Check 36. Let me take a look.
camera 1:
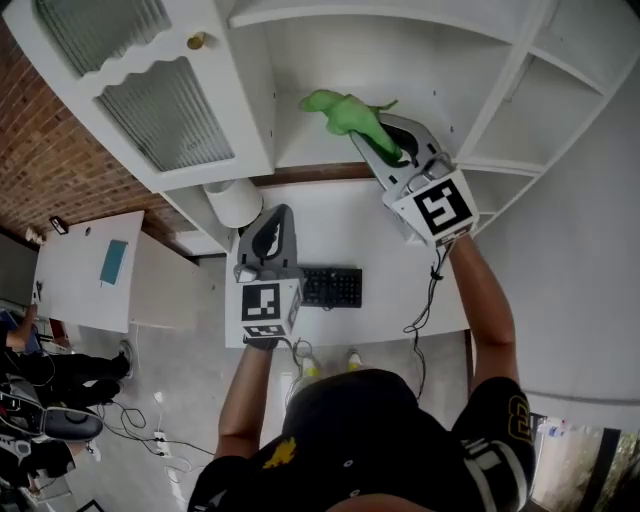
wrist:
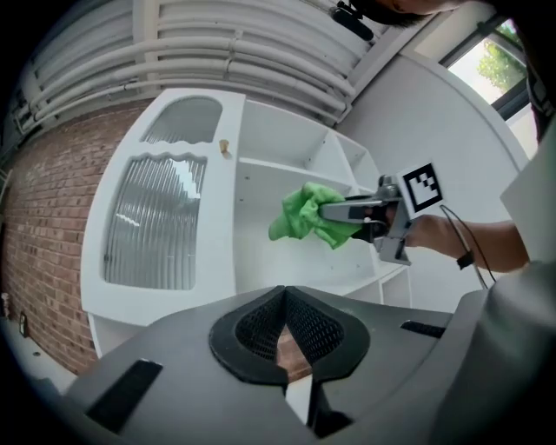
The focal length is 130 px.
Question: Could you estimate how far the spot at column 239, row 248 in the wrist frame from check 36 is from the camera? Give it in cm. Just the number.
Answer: 45.3

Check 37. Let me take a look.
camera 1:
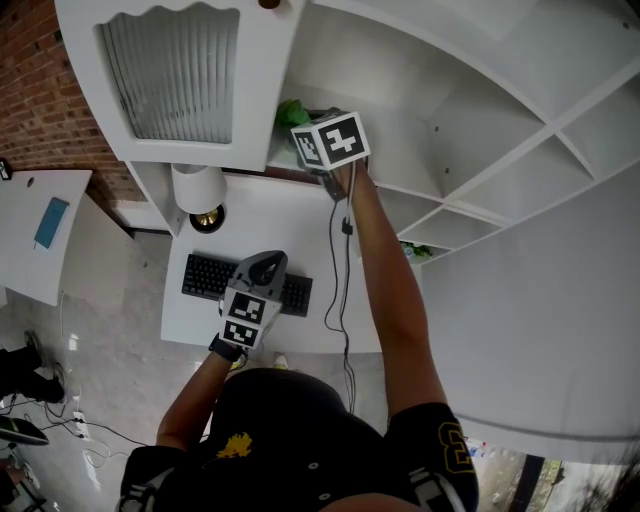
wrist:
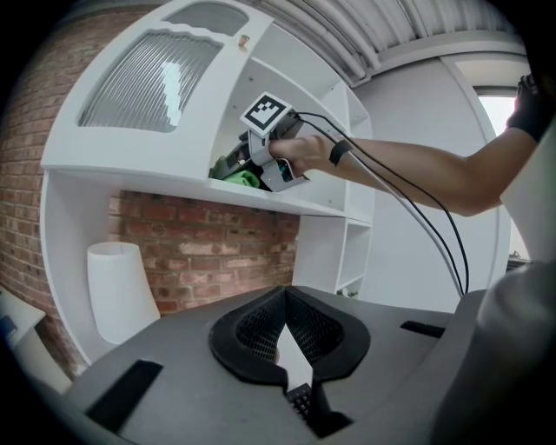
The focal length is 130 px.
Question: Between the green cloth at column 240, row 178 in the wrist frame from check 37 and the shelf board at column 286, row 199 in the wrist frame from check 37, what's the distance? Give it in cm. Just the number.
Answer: 9.9

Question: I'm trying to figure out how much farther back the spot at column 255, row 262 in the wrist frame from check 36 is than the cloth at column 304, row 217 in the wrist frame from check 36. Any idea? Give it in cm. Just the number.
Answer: 23.7

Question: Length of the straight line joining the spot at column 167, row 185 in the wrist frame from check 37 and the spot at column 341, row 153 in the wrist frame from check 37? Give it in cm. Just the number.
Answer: 29.1

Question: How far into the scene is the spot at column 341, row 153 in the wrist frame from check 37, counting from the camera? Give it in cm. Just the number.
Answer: 17.0

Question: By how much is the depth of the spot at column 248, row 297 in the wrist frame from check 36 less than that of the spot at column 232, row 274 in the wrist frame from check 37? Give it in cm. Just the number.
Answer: 42.5

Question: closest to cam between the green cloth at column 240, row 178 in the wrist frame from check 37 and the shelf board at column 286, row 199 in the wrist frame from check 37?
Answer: green cloth

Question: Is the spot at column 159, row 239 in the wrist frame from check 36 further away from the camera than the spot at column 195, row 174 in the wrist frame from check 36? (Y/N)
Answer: N.

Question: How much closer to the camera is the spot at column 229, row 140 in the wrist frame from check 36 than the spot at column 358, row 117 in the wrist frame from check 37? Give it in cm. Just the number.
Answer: 32.4

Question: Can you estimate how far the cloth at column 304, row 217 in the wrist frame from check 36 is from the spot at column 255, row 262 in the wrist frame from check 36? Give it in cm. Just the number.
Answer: 31.3

